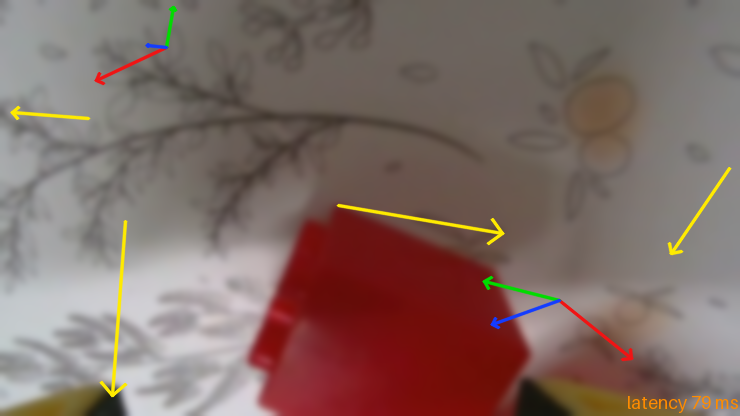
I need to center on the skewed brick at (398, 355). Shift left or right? right
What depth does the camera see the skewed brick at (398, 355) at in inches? about 3.5 in
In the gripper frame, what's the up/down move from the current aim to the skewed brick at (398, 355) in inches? 0.4 in up
